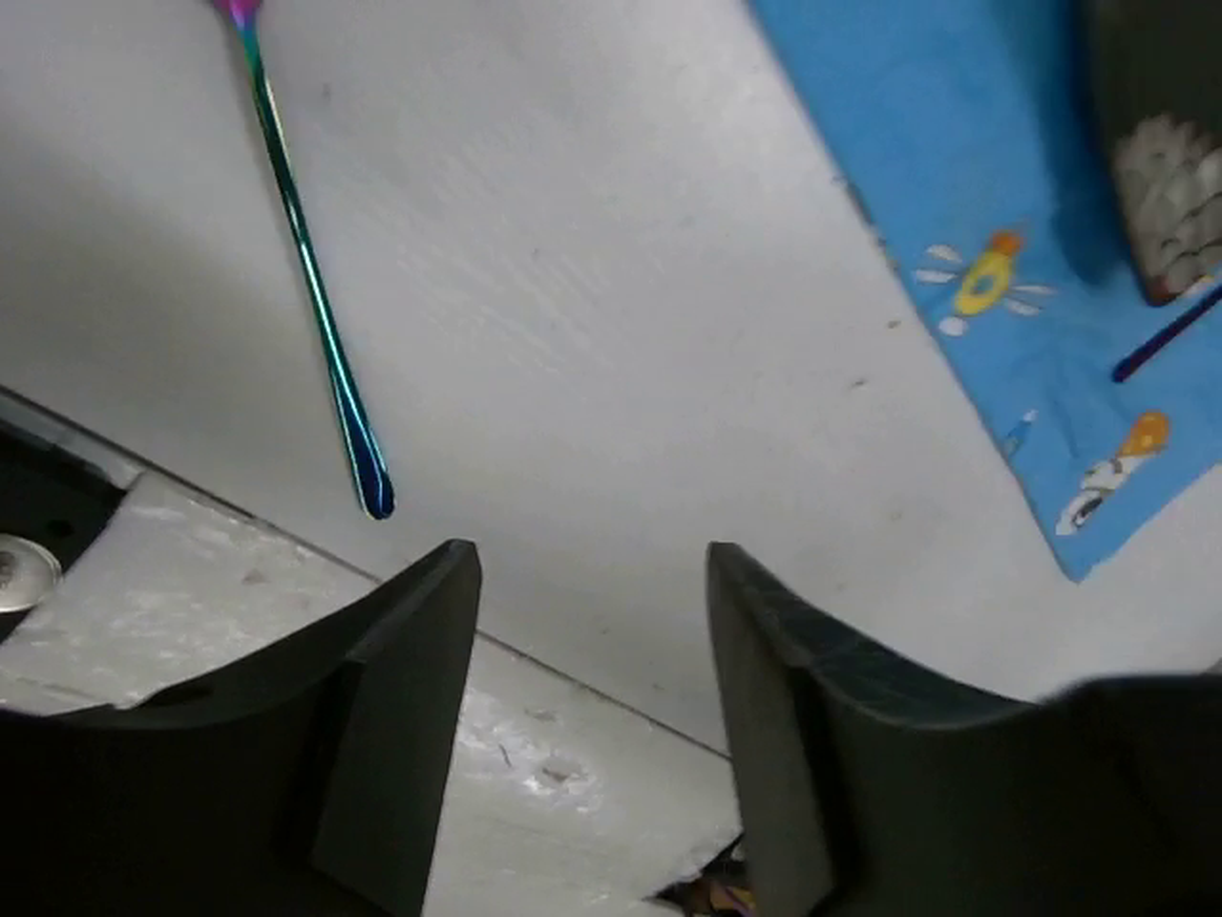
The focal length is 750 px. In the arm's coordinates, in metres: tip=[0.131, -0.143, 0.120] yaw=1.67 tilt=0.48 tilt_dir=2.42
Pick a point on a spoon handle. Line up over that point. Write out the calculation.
Spoon handle: pixel (371, 476)
Going straight down, the gripper lands at: (469, 338)
Error right in the image ≈ -0.039 m
Error up in the image ≈ -0.044 m
Image right, in the arm's axes = (cos(yaw), sin(yaw)) = (cos(1.67), sin(1.67)) = (-0.099, 0.995)
Image up, in the arm's axes = (-sin(yaw), cos(yaw)) = (-0.995, -0.099)
Move = error right · image right + error up · image up = -0.039 · (-0.099, 0.995) + (-0.044) · (-0.995, -0.099) = (0.048, -0.034) m
Target = tip + move = (0.131, -0.143) + (0.048, -0.034) = (0.179, -0.177) m
Length of the move = √(0.048² + (-0.034)²) = 0.059 m
Lined up already (within 0.02 m)? 0.059 ≥ 0.02, so no
